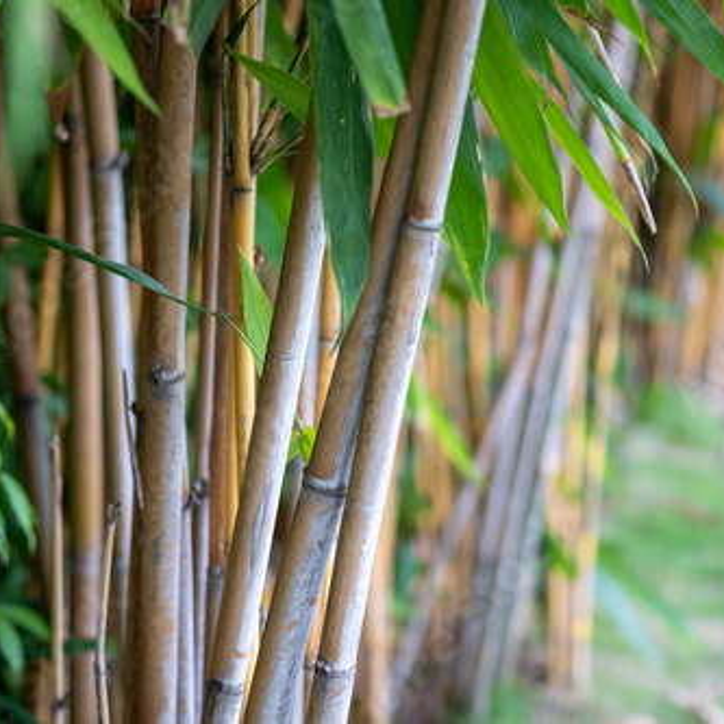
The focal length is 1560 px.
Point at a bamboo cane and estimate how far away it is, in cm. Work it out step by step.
Location: (161, 388)
Edge pixels: (155, 720), (181, 29)
Apparent span = √((181 − 155)² + (720 − 29)²) = 691 px
Actual span ≈ 56.1 cm
Distance = focal length × actual span / apparent span = 1560 × 56.1 / 691 = 126.7 cm
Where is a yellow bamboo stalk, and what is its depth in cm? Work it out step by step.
Location: (57, 592)
Edge pixels: (55, 435), (59, 722)
Apparent span = √((59 − 55)² + (722 − 435)²) = 287 px
Actual span ≈ 27.2 cm
Distance = focal length × actual span / apparent span = 1560 × 27.2 / 287 = 147.8 cm
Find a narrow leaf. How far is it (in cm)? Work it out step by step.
Location: (588, 166)
Edge pixels: (548, 105), (638, 244)
Apparent span = √((638 − 548)² + (244 − 105)²) = 166 px
Actual span ≈ 12.9 cm
Distance = focal length × actual span / apparent span = 1560 × 12.9 / 166 = 121.2 cm
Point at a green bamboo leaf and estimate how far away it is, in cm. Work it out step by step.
Location: (468, 209)
Edge pixels: (466, 105), (479, 303)
Apparent span = √((479 − 466)² + (303 − 105)²) = 198 px
Actual span ≈ 15.3 cm
Distance = focal length × actual span / apparent span = 1560 × 15.3 / 198 = 120.5 cm
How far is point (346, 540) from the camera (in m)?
1.176
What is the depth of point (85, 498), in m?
1.726
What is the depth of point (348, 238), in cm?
109.4
